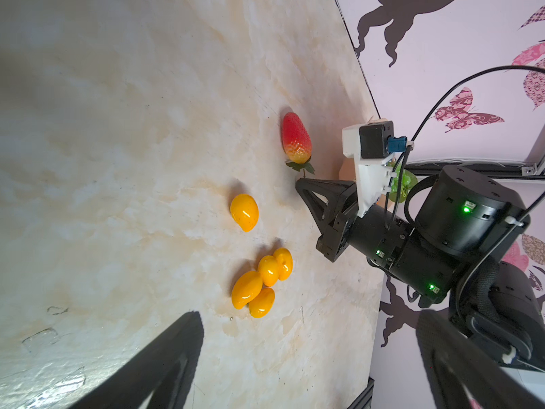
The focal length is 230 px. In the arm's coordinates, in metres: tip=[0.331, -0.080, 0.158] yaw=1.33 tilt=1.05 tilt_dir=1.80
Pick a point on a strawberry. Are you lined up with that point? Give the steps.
Strawberry: pixel (296, 142)
Spot straight below the gripper: (146, 261)
Error right in the picture ≈ 0.165 m
Error up in the picture ≈ 0.101 m
Picture right, in the arm's axes = (cos(yaw), sin(yaw)) = (cos(1.33), sin(1.33)) = (0.238, 0.971)
Picture up, in the arm's axes = (-sin(yaw), cos(yaw)) = (-0.971, 0.238)
Move = error right × picture right + error up × picture up = 0.165 × (0.238, 0.971) + 0.101 × (-0.971, 0.238) = (-0.059, 0.184) m
Target = tip + move = (0.331, -0.080) + (-0.059, 0.184) = (0.272, 0.104) m
Distance to move = √((-0.059)² + 0.184²) = 0.193 m
Lined up (within 0.02 m)? 0.193 ≥ 0.02, so no
